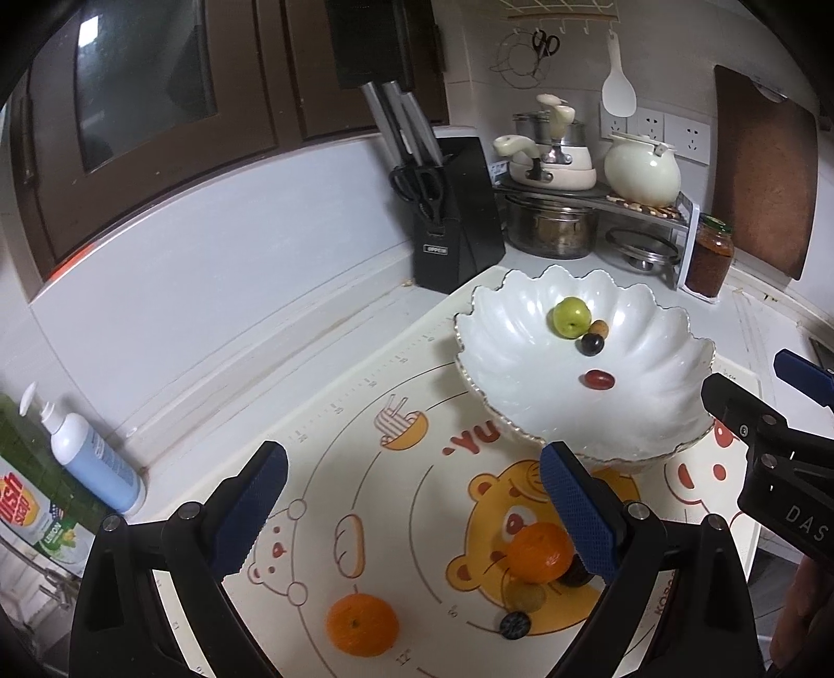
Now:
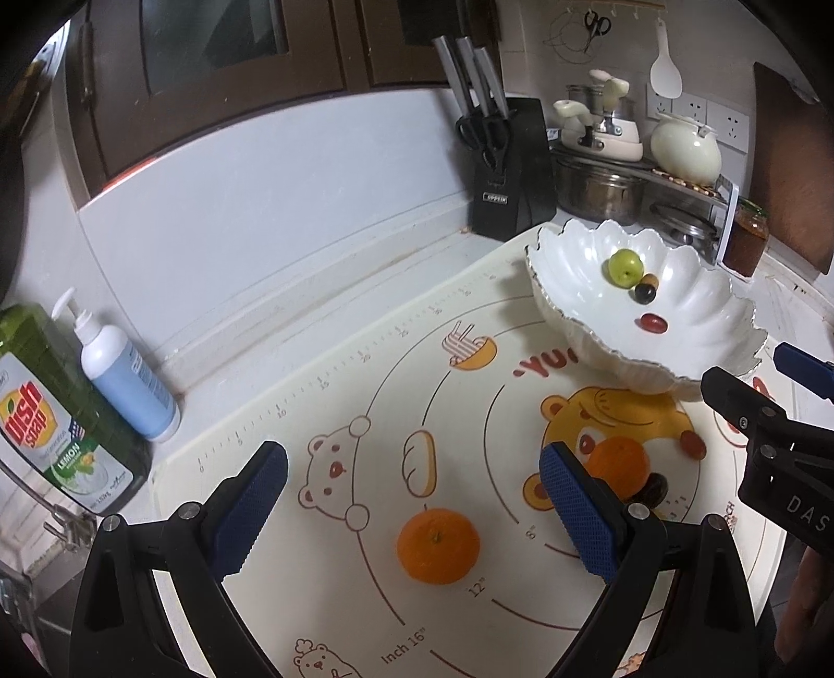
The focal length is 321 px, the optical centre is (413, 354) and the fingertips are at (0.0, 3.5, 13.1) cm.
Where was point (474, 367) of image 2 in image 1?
[404, 447]
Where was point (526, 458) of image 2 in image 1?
[451, 540]
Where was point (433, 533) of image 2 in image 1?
[351, 619]
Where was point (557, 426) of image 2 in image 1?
[484, 507]
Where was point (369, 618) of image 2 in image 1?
out of view
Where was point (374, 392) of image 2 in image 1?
[310, 474]
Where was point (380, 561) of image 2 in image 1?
[318, 633]
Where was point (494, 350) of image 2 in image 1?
[425, 426]
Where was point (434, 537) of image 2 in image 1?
[352, 623]
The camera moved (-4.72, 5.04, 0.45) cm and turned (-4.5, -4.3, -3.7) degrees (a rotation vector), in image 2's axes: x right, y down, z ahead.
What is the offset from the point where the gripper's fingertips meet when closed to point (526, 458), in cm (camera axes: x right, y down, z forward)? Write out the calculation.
Same point in image 1: (451, 540)
Lens distortion: too large to triangulate
Depth by eye ≈ 21.8 cm
Right of the camera ≈ 8.3 cm
Down from the camera ≈ 7.7 cm
Offset = (right, down, depth) − fingertips = (8.3, 7.7, 21.8) − (0.0, 3.5, 13.1) = (8.3, 4.2, 8.7) cm
Is that point where the fingertips would close? no
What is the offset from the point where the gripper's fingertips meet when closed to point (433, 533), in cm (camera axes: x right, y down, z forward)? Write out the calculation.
Same point in image 1: (351, 619)
Lens distortion: too large to triangulate
Depth by eye ≈ 15.4 cm
Right of the camera ≈ 1.1 cm
Down from the camera ≈ 9.7 cm
Offset = (right, down, depth) − fingertips = (1.1, 9.7, 15.4) − (0.0, 3.5, 13.1) = (1.1, 6.2, 2.3) cm
Is that point where the fingertips would close? no
